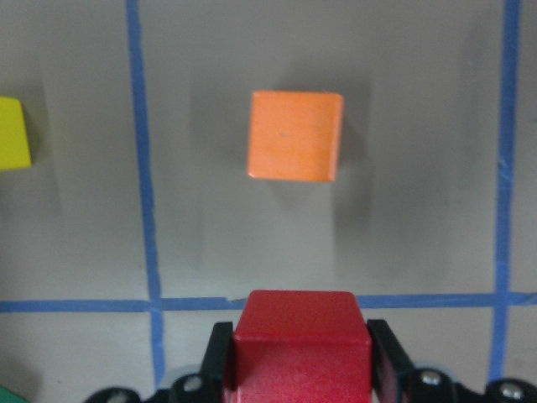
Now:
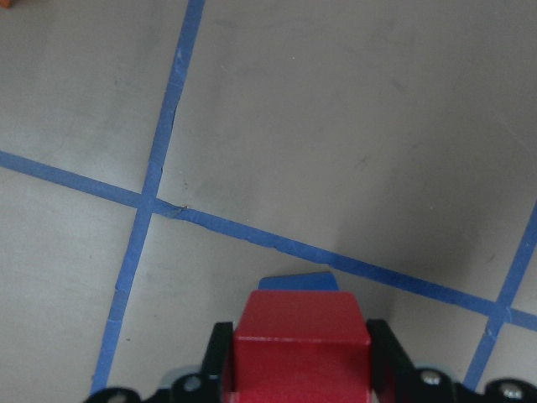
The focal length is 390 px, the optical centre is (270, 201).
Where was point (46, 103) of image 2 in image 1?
[386, 242]
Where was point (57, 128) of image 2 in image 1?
[402, 260]
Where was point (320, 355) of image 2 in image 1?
moved
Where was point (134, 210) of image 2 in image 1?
[493, 309]
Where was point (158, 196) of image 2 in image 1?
[513, 289]
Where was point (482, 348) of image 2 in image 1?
out of view
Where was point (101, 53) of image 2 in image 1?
[427, 183]
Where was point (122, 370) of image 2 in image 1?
out of view
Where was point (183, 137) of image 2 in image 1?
[524, 230]
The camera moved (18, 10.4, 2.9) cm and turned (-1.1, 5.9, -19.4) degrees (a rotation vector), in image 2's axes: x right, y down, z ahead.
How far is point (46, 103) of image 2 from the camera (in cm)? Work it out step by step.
Same point in image 1: (386, 242)
Lens distortion: small
With the camera's turn undone = (386, 242) rotated by (1.1, -5.9, 19.4) degrees = (326, 262)
Parallax in x = 326 - 46 = 280 px
Pixels from centre = 326 - 270 = 56 px
Depth = (focal length * move right - pixels from centre * move ahead) / parallax = (390 * 18 - 56 * 2.9) / 280 = (7020 - 162.4) / 280 = 6857.6 / 280 = 24.5 cm
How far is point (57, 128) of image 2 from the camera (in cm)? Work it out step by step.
Same point in image 1: (402, 260)
Lens distortion: small
With the camera's turn undone = (402, 260) rotated by (1.1, -5.9, 19.4) degrees = (334, 284)
Parallax in x = 334 - 57 = 277 px
Pixels from centre = 334 - 270 = 64 px
Depth = (focal length * move right - pixels from centre * move ahead) / parallax = (390 * 18 - 64 * 2.9) / 277 = (7020 - 185.6) / 277 = 6834.4 / 277 = 24.7 cm
